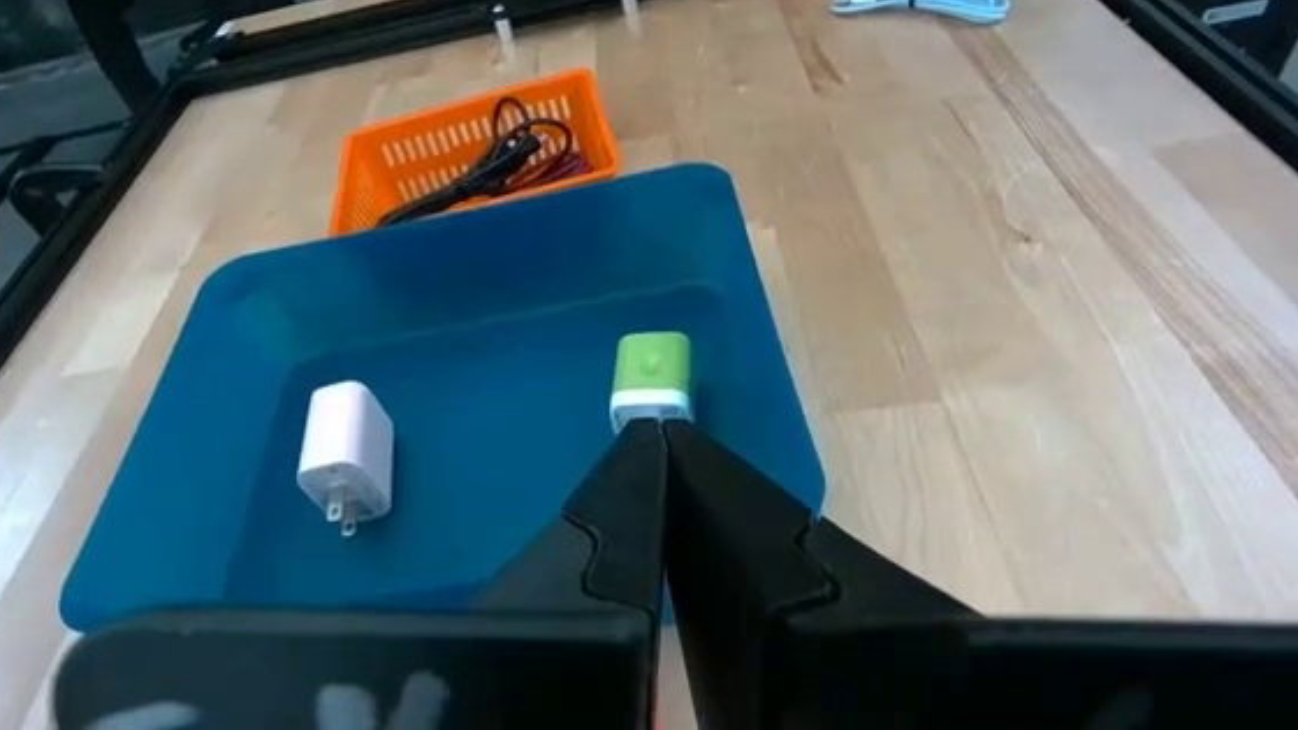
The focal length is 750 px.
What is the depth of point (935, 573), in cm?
25.6
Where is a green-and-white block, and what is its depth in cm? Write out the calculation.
Pixel: (650, 374)
Edges: (616, 381), (690, 379)
Size in the image = √((690 − 616)² + (381 − 379)²) = 74 px
Real size ≈ 3.0 cm
Depth = focal length × real size / size in the image = 750 × 3.0 / 74 = 30.4 cm
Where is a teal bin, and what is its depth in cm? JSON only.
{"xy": [492, 337], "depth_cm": 38.5}
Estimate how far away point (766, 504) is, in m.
0.076
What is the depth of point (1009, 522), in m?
0.262
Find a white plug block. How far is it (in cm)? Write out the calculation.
Pixel: (344, 448)
Edges: (345, 383), (345, 536)
Size in the image = 536 − 383 = 153 px
Real size ≈ 6.4 cm
Depth = focal length × real size / size in the image = 750 × 6.4 / 153 = 31.4 cm
